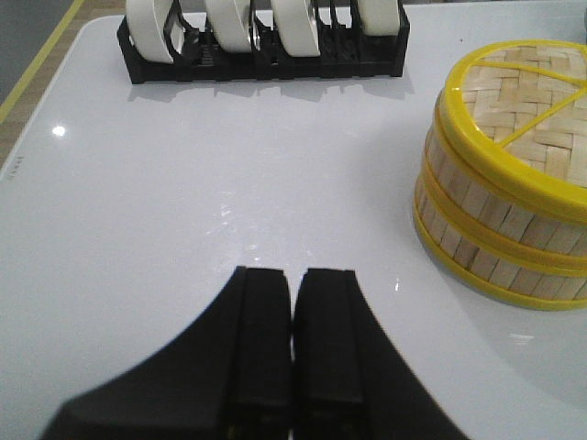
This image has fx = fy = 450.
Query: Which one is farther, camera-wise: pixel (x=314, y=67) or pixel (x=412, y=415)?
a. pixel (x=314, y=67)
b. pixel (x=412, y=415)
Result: a
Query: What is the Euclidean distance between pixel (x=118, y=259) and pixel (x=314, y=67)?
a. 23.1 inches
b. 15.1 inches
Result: b
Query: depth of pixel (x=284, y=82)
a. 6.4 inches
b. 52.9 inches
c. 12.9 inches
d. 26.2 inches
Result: d
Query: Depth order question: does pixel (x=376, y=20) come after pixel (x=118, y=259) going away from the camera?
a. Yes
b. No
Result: a
